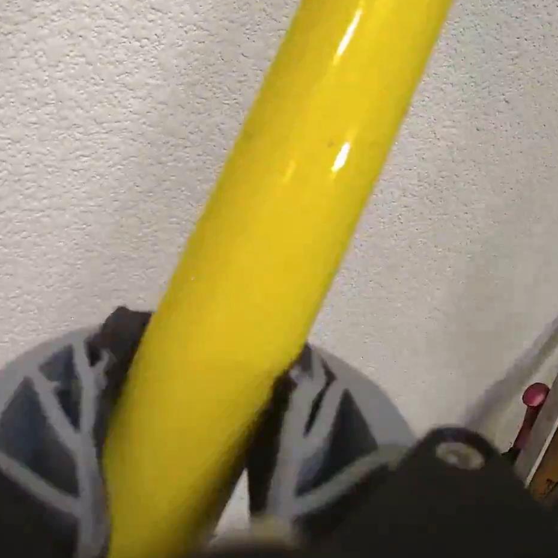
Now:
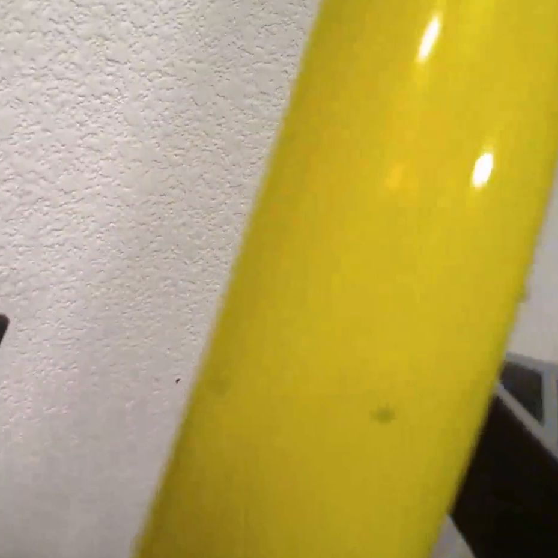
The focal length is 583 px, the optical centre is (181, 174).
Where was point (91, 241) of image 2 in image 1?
[113, 171]
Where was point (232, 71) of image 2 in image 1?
[258, 34]
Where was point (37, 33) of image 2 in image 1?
out of view
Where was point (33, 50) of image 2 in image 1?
out of view
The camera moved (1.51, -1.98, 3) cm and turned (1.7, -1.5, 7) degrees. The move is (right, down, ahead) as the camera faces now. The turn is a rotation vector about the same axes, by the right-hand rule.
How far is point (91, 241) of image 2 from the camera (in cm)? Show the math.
Same point in image 1: (113, 171)
Lens distortion: small
With the camera's turn undone = (113, 171) rotated by (-1.7, 1.5, -7) degrees = (130, 196)
Disparity in y = 196 − 241 = -45 px
Pixels from centre = 196 − 174 = 22 px
Depth = (focal length × move down − pixels from centre × move ahead) / disparity = (583 × (-1.98) − 22 × 3) / (-45) = (-1154.34 − 66) / (-45) = -1220.34 / (-45) = 27.1 cm
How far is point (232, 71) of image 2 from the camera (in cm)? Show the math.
Same point in image 1: (258, 34)
Lens distortion: small
With the camera's turn undone = (258, 34) rotated by (-1.7, 1.5, -7) degrees = (256, 42)
Disparity in y = 42 − 71 = -29 px
Pixels from centre = 42 − 174 = -132 px
Depth = (focal length × move down − pixels from centre × move ahead) / disparity = (583 × (-1.98) − (-132) × 3) / (-29) = (-1154.34 − (-396)) / (-29) = -758.34 / (-29) = 26.1 cm
